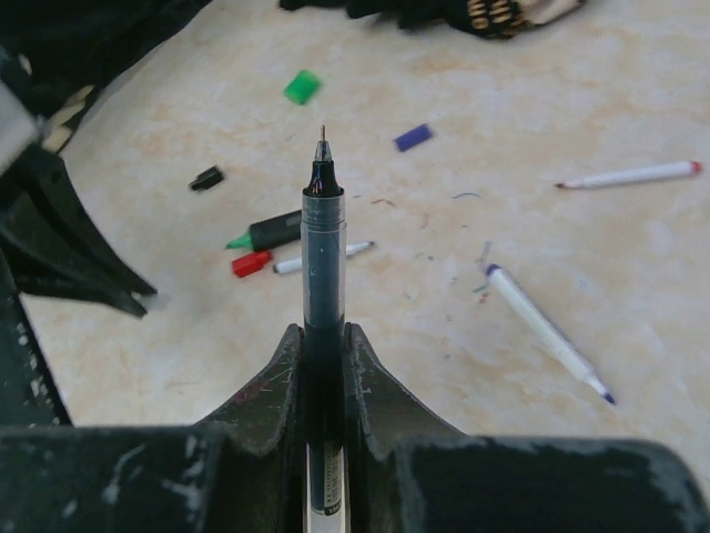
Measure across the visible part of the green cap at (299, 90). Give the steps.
Real span: about 3.5 cm
Endpoints: (290, 100), (315, 75)
Apparent span = sqrt((315 - 290)^2 + (100 - 75)^2) = 35 px
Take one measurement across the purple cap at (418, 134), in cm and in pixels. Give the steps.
Real span: about 3.2 cm
Endpoints: (396, 146), (431, 128)
Apparent span = sqrt((431 - 396)^2 + (146 - 128)^2) = 39 px
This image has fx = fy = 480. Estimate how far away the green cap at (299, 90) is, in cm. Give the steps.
Distance = focal length * real span / apparent span = 480 * 3.5 / 35 = 48.0 cm
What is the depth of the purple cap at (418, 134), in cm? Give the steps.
Distance = focal length * real span / apparent span = 480 * 3.2 / 39 = 39.4 cm
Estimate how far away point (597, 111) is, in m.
0.37
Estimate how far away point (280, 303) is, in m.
0.39
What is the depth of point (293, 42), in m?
0.53
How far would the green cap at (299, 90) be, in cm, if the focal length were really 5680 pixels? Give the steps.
Distance = focal length * real span / apparent span = 5680 * 3.5 / 35 = 568.0 cm
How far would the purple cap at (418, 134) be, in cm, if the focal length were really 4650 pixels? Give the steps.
Distance = focal length * real span / apparent span = 4650 * 3.2 / 39 = 381.5 cm
